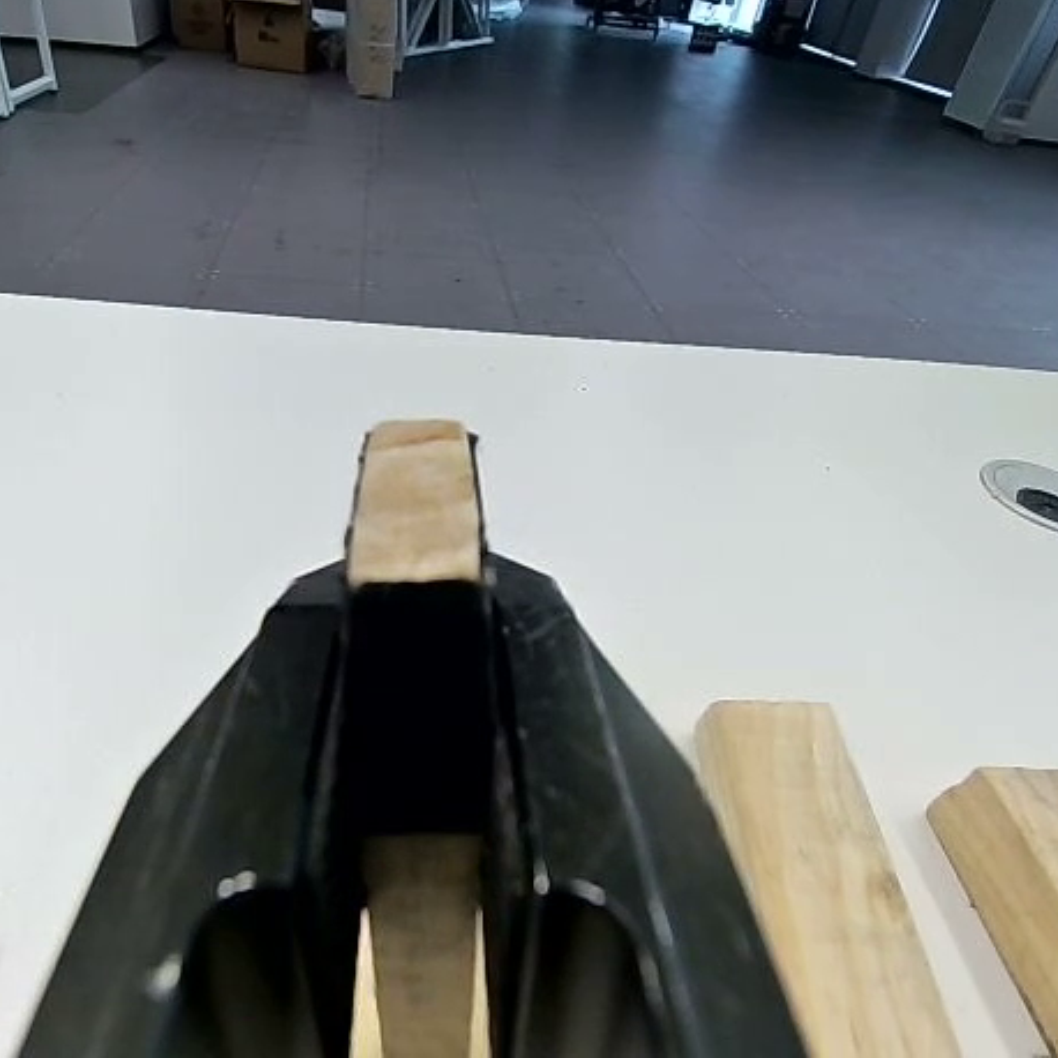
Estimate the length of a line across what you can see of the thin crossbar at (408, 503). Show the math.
Actual size ≈ 1.3 cm
Endpoints: (353, 507), (478, 500)
Size in the image = sqrt((478 - 353)^2 + (507 - 500)^2) = 125 px
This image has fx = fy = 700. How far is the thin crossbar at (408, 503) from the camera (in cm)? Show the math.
Distance = focal length * actual size / size in the image = 700 * 1.3 / 125 = 7.3 cm
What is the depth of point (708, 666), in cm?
23.8
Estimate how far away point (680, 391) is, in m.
0.379
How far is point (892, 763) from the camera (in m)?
0.216
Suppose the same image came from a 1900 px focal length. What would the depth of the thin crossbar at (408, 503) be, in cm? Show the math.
Distance = focal length * actual size / size in the image = 1900 * 1.3 / 125 = 19.8 cm
